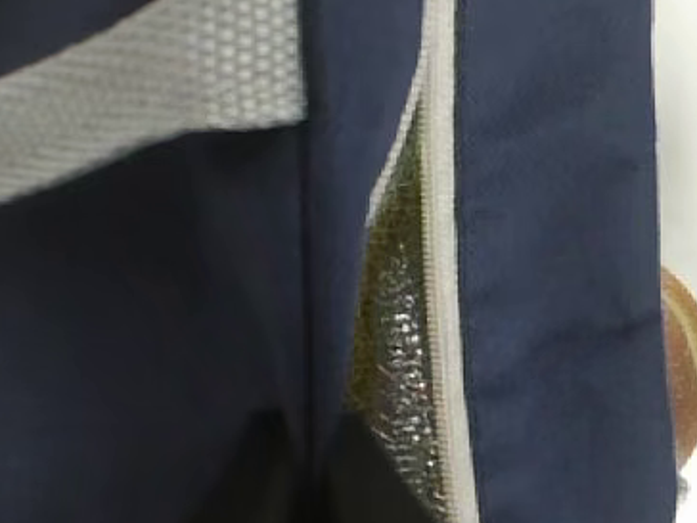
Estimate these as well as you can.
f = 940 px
Q: So which is further, pixel x=138, y=200 or pixel x=343, y=194?
A: pixel x=138, y=200
Q: Of the two, pixel x=73, y=309 and pixel x=290, y=225, which is closest to the camera?
A: pixel x=290, y=225
Q: Camera distance of pixel x=14, y=232? Measure in inches.
A: approximately 5.6 inches
Q: Which object has the greater depth, pixel x=336, y=476 or pixel x=152, y=347?
A: pixel x=152, y=347
Q: Please determine how far apart pixel x=73, y=309 and pixel x=138, y=200 are. Measure in inches.
A: approximately 0.9 inches
Q: If you measured straight from pixel x=152, y=347 to pixel x=343, y=194 with a ruler, what would you get? Measure in inches.
A: approximately 1.9 inches
